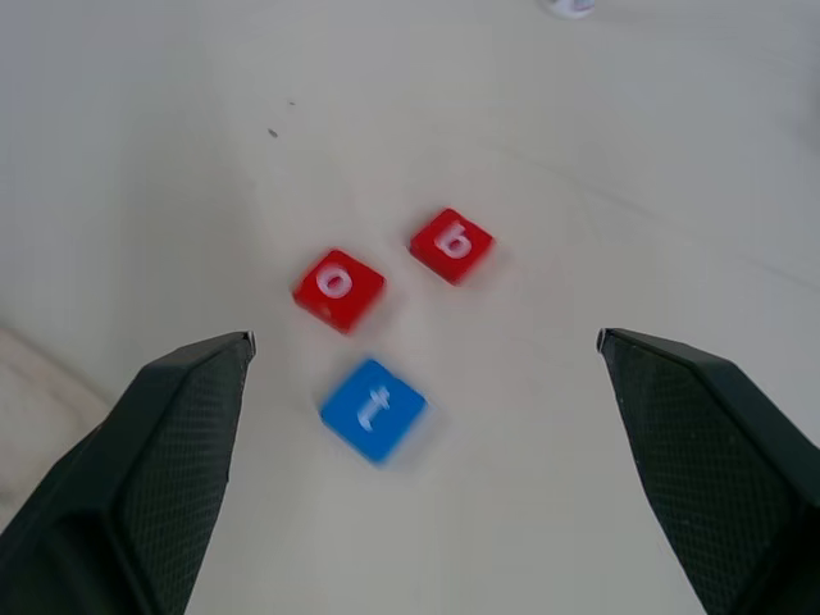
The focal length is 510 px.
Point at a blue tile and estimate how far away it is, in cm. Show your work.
Location: (372, 410)
Opposite edges: (347, 440), (398, 378)
Span in the image = √((398 − 347)² + (440 − 378)²) = 80 px
Real span ≈ 3.3 cm
Depth = focal length × real span ÷ span in the image = 510 × 3.3 ÷ 80 = 21.0 cm
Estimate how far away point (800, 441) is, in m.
0.06
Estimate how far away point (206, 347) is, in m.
0.09
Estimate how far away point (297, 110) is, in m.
0.32
